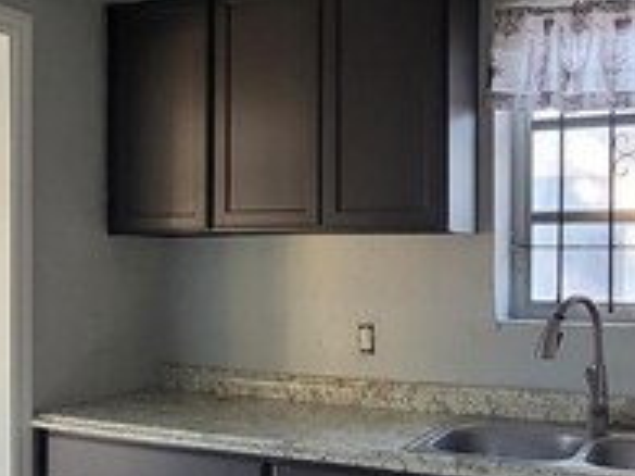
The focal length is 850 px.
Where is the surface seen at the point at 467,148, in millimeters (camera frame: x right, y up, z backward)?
(464, 270, -2583)

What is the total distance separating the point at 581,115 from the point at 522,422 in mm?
965

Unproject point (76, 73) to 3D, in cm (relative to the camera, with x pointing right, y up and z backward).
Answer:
(-78, 53, -283)

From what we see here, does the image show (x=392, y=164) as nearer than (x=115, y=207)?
Yes

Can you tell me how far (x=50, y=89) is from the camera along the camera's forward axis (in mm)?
2721

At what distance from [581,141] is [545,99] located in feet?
0.68

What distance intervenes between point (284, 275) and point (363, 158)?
614 millimetres

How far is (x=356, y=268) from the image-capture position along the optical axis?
2811 millimetres

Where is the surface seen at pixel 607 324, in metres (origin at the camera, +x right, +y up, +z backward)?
(0.86, -0.26, -2.47)

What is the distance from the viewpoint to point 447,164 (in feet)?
7.93

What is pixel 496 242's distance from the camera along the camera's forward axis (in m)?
2.63

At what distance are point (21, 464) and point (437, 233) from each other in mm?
1439

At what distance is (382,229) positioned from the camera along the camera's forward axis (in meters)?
2.47

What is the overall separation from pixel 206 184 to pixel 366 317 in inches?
26.7

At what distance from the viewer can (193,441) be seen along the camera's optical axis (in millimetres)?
2315

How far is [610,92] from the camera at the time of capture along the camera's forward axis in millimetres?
2457

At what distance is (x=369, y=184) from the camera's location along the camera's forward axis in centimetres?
249

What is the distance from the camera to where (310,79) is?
258 cm

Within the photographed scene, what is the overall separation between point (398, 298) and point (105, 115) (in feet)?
3.85
